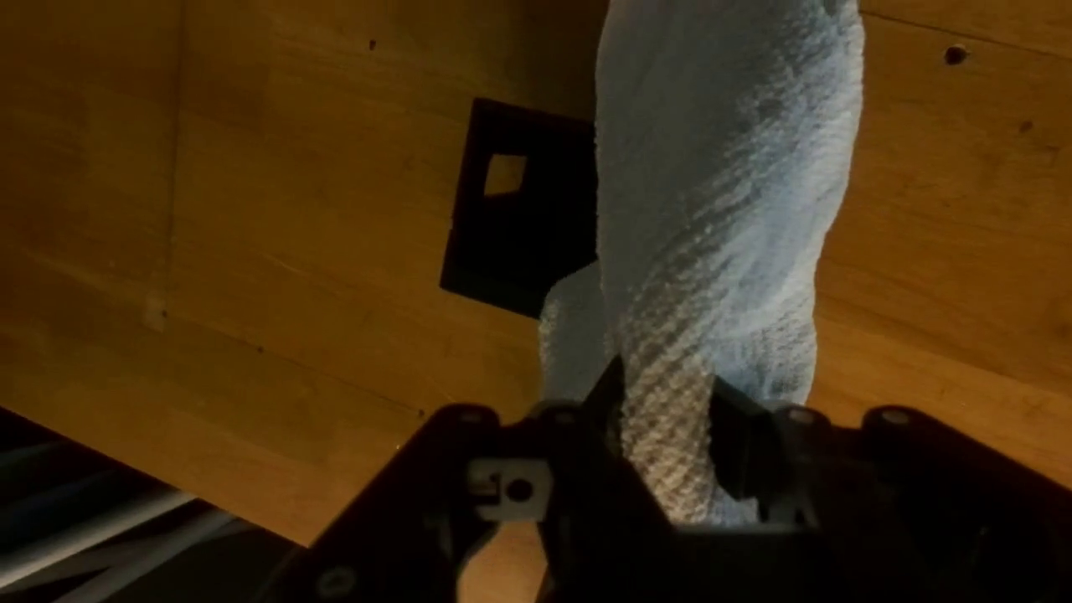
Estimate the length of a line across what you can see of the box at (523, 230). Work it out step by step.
Physical size: about 12.5 cm
Endpoints: (509, 311), (545, 112)
Size in the image = sqrt((545 - 509)^2 + (311 - 112)^2) = 202 px
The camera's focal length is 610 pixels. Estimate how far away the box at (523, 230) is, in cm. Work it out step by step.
Depth = focal length * physical size / size in the image = 610 * 12.5 / 202 = 37.7 cm
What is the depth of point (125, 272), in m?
0.484
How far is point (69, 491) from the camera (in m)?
1.039
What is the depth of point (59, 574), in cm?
89.3
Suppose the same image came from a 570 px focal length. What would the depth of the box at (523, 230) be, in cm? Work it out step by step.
Depth = focal length * physical size / size in the image = 570 * 12.5 / 202 = 35.3 cm
